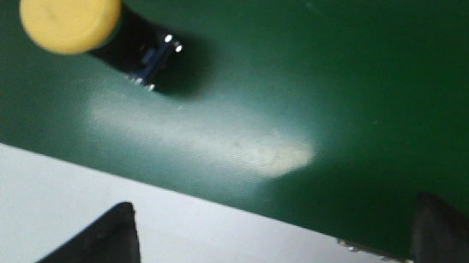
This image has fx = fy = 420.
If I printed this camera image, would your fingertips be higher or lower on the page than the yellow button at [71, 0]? The fingertips are lower in the camera image.
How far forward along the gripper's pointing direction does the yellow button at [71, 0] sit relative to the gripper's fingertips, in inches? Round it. It's 2 inches.
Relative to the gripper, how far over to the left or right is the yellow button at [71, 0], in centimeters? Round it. It comes to 7 centimeters left.
